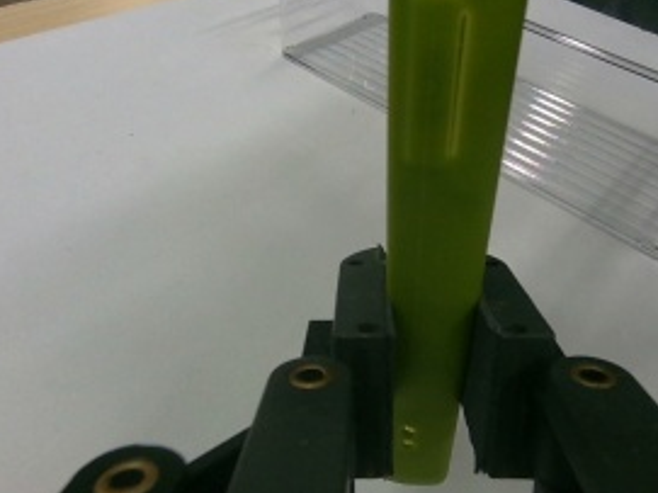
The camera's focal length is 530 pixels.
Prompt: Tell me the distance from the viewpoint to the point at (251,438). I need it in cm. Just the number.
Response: 6.1

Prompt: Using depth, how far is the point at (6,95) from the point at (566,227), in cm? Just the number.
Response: 29.1

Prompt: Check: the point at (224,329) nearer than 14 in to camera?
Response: yep

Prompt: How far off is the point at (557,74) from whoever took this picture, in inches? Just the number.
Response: 9.5

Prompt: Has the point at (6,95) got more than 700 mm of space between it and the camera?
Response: nope

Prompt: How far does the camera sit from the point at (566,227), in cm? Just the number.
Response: 24.0

